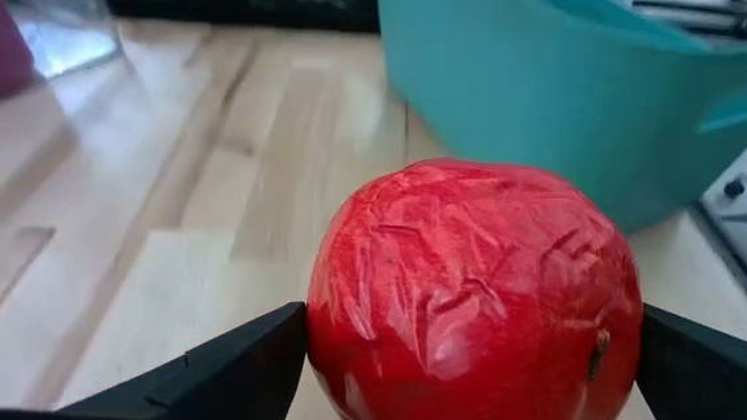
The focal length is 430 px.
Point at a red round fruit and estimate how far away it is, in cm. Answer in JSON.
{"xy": [475, 309], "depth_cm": 7.7}
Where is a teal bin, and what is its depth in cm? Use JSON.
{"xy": [564, 86], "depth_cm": 17.3}
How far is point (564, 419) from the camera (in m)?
0.080
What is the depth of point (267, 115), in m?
0.305
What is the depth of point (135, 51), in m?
0.352
